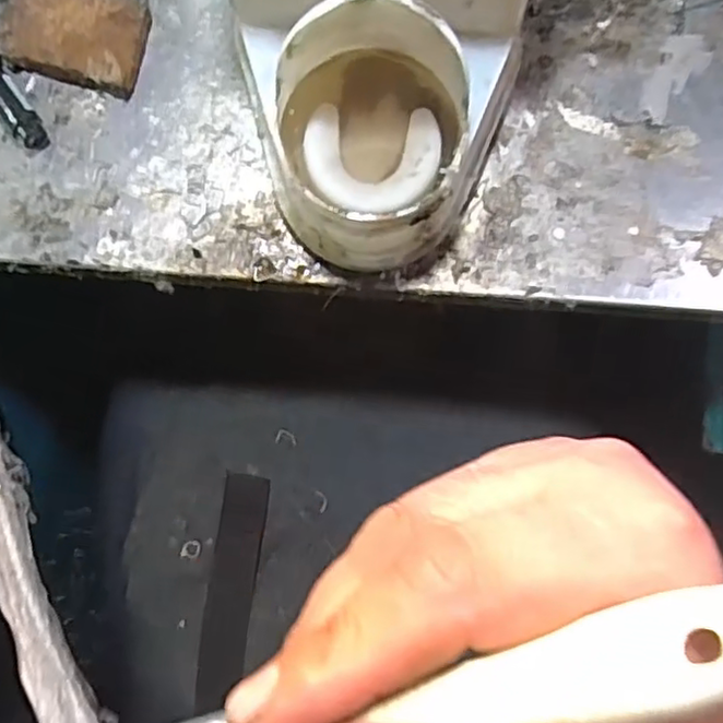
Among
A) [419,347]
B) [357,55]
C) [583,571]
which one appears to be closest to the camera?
[583,571]

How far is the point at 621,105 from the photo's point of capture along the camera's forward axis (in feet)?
1.282

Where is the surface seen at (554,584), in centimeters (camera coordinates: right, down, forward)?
(3.3, 3.8, 11.5)

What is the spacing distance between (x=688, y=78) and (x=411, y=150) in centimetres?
16.5

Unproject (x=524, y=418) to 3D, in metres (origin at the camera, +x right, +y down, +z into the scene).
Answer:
(0.164, 0.060, 0.704)

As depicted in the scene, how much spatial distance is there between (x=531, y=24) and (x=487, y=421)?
40.9 centimetres

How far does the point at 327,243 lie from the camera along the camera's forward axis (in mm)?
361

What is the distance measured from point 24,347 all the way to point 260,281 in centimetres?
33.3

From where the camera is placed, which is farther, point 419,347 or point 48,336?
point 419,347

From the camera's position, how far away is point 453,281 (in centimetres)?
37.9

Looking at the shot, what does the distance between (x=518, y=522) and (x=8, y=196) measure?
1.170 ft

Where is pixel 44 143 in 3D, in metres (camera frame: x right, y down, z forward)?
(-0.166, -0.112, 0.384)

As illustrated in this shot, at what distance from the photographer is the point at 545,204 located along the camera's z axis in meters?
0.384

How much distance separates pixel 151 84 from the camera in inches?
15.49

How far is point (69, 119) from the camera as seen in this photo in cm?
38.9

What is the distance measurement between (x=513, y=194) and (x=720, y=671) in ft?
1.017

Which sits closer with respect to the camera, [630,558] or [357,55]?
[630,558]

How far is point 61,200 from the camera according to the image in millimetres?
385

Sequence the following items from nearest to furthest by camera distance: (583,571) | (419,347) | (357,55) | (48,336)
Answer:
(583,571), (357,55), (48,336), (419,347)

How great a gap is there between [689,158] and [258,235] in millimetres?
232

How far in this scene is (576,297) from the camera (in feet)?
1.241

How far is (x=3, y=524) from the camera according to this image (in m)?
0.181
